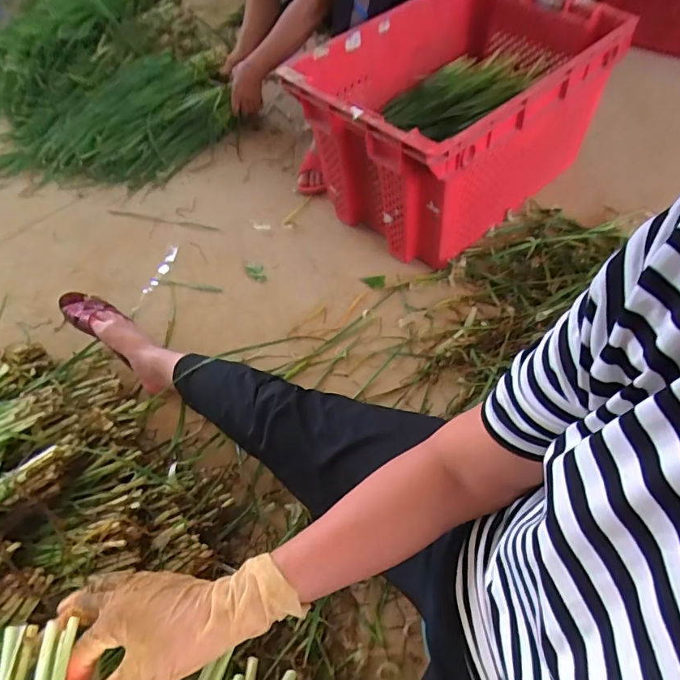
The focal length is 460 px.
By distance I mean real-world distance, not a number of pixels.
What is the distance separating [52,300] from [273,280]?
1.533 ft

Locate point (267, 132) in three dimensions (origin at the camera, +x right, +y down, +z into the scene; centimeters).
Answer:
(-19.6, -58.1, 139.9)

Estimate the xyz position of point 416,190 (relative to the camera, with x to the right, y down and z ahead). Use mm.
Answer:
(144, -271, 867)

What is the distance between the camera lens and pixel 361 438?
1.760ft

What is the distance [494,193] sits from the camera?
99.3 centimetres

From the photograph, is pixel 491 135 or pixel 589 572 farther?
pixel 491 135

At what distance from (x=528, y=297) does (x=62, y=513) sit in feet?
2.792

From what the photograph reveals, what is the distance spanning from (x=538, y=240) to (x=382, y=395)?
0.489m

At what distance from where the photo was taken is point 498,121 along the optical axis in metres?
0.791

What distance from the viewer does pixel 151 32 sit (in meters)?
1.401

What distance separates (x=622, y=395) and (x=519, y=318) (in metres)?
0.684

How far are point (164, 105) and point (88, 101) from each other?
18.1 cm

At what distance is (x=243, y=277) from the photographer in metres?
1.052

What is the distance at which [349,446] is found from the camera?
21.23 inches

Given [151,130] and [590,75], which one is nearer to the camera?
[590,75]

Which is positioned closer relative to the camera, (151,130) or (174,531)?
(174,531)

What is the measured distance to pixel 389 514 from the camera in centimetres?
34.4

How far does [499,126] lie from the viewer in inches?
31.98

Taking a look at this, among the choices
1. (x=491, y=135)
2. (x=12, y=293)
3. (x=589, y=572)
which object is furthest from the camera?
(x=12, y=293)

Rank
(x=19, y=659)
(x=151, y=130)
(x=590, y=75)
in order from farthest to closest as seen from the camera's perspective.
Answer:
(x=151, y=130) > (x=590, y=75) > (x=19, y=659)

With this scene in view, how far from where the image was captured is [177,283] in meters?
1.079

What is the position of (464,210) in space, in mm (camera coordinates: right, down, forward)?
(255, -258, 944)

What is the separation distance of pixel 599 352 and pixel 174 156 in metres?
1.313
